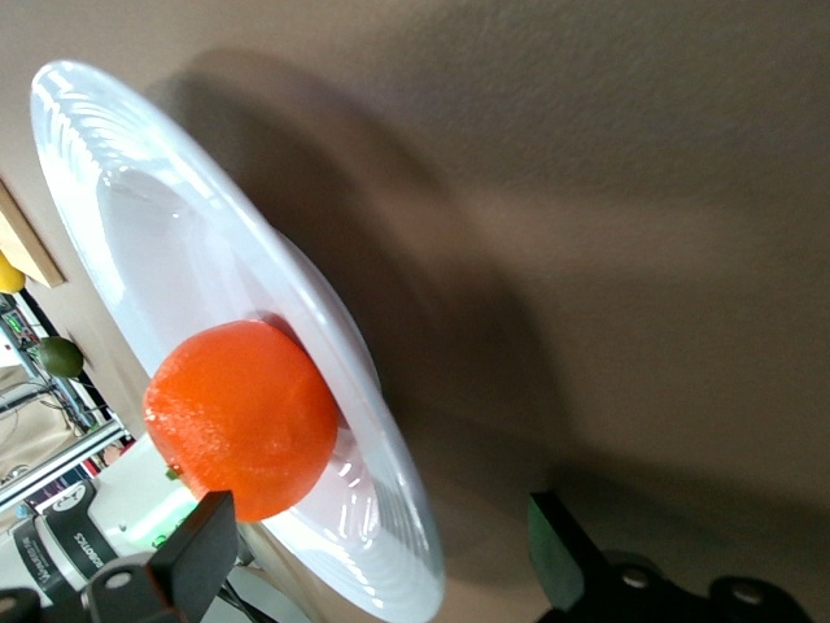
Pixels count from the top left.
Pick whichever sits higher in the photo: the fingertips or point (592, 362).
Point (592, 362) is higher in the photo.
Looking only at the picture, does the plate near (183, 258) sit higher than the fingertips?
Yes.
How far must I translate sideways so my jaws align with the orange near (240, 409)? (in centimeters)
Looks like 4.7 cm to the left.
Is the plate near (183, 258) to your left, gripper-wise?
Yes
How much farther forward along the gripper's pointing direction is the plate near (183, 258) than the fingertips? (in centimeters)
Approximately 5.7 cm.
